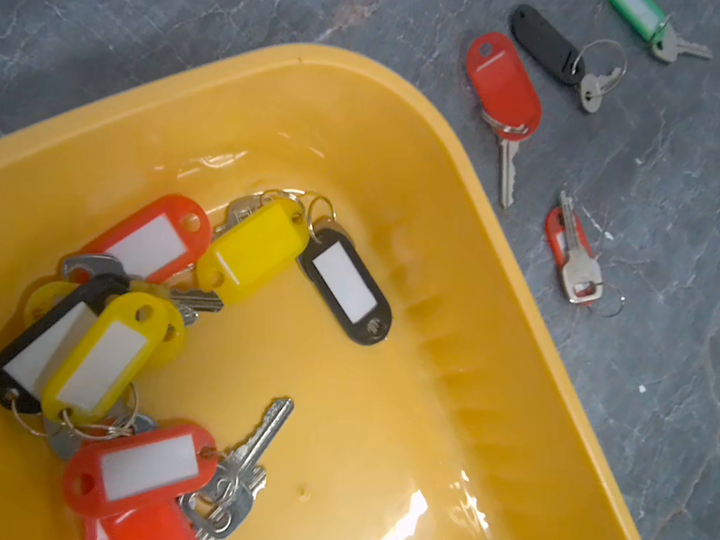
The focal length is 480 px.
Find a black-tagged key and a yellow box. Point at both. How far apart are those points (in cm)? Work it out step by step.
Black-tagged key: at (331, 260), depth ≈ 19.4 cm
Yellow box: at (436, 465), depth ≈ 20.9 cm
Gap across the image ≈ 9.2 cm
Depth gap = 20.9 − 19.4 = 1.5 cm
Total distance = √(gap across the image² + depth gap²) = √(9.2² + 1.5²) = 9.3 cm
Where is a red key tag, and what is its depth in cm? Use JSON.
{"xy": [158, 242], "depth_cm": 16.5}
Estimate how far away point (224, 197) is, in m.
0.181
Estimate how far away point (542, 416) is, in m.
0.169
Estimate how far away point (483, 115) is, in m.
0.231
